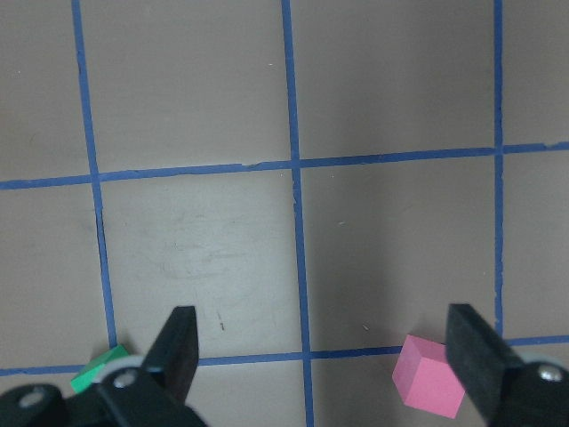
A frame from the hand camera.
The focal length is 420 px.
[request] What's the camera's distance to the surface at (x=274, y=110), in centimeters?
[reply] 48.3 cm
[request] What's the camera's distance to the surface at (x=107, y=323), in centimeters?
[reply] 51.2 cm
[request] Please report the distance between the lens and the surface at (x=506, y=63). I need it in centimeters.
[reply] 47.8 cm
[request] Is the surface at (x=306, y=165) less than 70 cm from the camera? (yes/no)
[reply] Yes
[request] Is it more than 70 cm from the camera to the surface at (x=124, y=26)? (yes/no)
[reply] No
